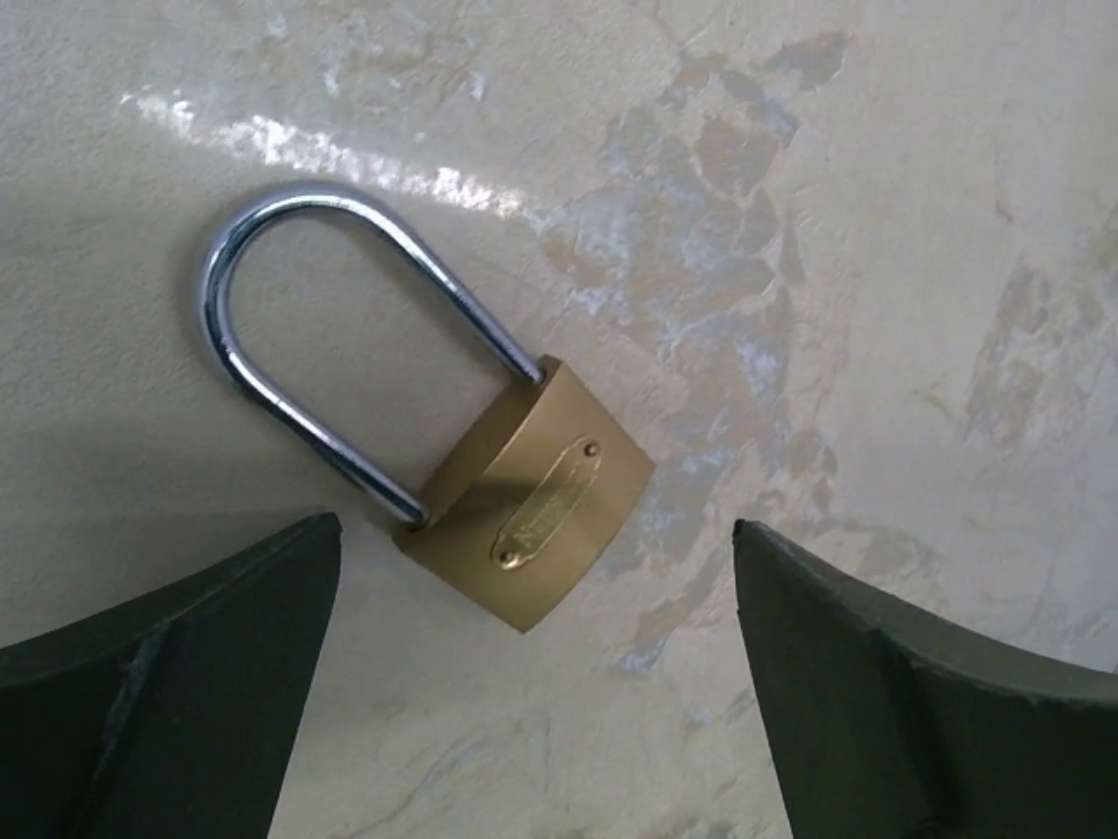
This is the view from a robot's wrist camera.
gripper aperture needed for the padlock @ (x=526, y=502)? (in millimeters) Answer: 47
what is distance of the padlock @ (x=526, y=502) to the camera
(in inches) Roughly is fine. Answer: 6
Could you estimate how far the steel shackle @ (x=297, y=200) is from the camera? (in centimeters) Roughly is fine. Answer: 13
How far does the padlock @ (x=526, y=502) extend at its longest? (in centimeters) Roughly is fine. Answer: 11
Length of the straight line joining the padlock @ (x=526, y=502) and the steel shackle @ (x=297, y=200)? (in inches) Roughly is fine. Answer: 3
